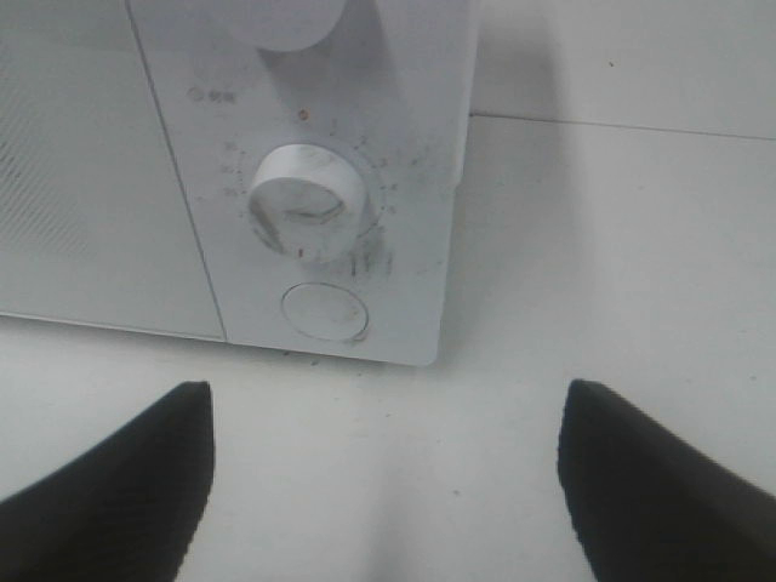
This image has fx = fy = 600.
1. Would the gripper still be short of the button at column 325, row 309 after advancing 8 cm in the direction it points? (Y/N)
Y
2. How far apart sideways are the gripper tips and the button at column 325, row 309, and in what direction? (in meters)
0.023 m left
